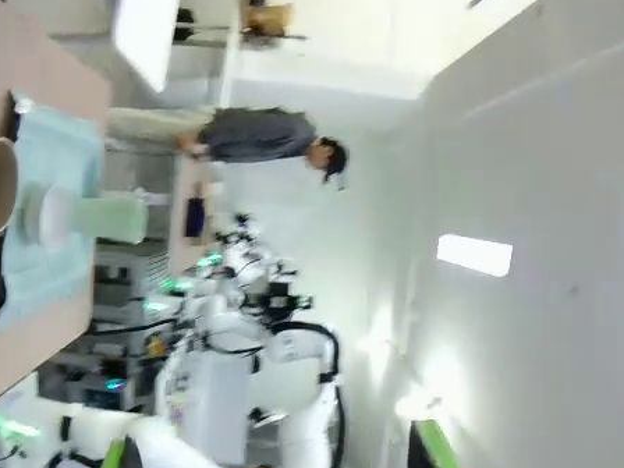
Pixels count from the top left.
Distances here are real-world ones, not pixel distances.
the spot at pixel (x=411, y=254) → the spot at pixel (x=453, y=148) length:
1.04 meters.
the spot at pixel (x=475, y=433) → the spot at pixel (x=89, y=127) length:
2.47 meters.
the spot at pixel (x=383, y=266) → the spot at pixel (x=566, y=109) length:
2.97 meters.
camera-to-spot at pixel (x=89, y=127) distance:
0.98 meters.
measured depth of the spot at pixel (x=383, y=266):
4.87 meters.
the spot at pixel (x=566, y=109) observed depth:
2.07 meters.
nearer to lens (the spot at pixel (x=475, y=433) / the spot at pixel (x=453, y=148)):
The spot at pixel (x=475, y=433).
